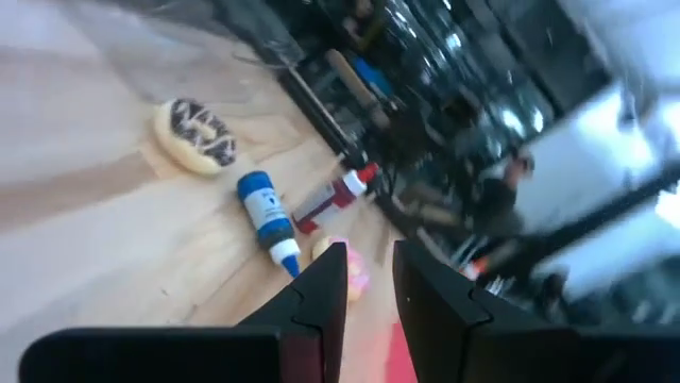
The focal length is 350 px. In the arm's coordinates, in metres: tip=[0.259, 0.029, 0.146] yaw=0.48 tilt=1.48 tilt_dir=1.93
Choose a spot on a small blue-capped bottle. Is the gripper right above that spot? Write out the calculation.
Small blue-capped bottle: pixel (258, 197)
Going straight down, the gripper lands: below the picture
Offset right in the picture ~ 0.018 m
Offset up in the picture ~ 0.216 m
Picture right, in the arm's axes = (cos(yaw), sin(yaw)) = (cos(0.48), sin(0.48)) = (0.887, 0.462)
Picture up, in the arm's axes = (-sin(yaw), cos(yaw)) = (-0.462, 0.887)
Move = offset right * picture right + offset up * picture up = 0.018 * (0.887, 0.462) + 0.216 * (-0.462, 0.887) = (-0.084, 0.200) m
Goal = tip + move = (0.259, 0.029) + (-0.084, 0.200) = (0.175, 0.229) m
Length of the move = sqrt((-0.084)**2 + 0.200**2) = 0.217 m
Lined up (within 0.02 m)? 0.217 >= 0.02, so no
